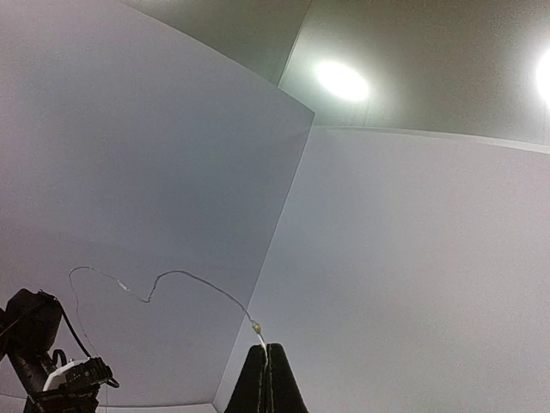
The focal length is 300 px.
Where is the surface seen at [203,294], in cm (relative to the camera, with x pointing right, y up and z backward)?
(-16.9, -22.5, -72.7)

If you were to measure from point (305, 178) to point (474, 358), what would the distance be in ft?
1.924

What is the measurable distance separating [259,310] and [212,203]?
0.325 metres

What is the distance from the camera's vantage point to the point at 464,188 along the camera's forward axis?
465 millimetres

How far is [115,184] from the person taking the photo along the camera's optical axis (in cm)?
55.0

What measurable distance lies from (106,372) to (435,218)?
564 millimetres

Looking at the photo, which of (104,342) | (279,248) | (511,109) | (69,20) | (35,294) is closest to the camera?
(35,294)

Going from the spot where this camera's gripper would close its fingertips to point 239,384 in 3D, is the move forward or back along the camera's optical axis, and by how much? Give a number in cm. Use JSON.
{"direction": "back", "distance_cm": 2.4}

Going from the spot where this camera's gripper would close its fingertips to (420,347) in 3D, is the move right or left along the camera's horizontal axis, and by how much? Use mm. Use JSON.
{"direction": "right", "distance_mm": 275}

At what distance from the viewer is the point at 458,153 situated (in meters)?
0.488

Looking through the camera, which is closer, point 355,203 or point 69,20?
point 69,20

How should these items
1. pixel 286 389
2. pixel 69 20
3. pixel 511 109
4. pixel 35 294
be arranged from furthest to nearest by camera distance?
pixel 511 109, pixel 69 20, pixel 35 294, pixel 286 389

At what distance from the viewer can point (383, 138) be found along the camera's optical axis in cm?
62.9

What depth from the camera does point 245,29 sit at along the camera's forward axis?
99.9 centimetres

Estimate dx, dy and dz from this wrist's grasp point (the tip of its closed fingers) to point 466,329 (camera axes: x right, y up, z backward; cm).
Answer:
(33.5, -15.5, -30.3)

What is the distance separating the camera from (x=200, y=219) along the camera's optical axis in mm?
682

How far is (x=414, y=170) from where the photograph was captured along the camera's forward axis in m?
0.554

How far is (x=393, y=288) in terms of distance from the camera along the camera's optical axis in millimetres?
525

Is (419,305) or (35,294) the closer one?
(35,294)

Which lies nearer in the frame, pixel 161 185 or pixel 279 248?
pixel 161 185

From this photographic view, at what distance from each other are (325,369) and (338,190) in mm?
416

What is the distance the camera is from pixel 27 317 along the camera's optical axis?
0.249 meters

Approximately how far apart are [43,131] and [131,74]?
210mm

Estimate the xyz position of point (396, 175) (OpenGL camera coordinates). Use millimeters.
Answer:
(269, 66, -583)

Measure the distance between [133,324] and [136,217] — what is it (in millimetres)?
269

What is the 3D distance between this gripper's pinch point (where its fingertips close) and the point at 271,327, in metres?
0.692

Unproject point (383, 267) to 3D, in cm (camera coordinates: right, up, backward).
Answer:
(22.9, -12.0, -55.4)
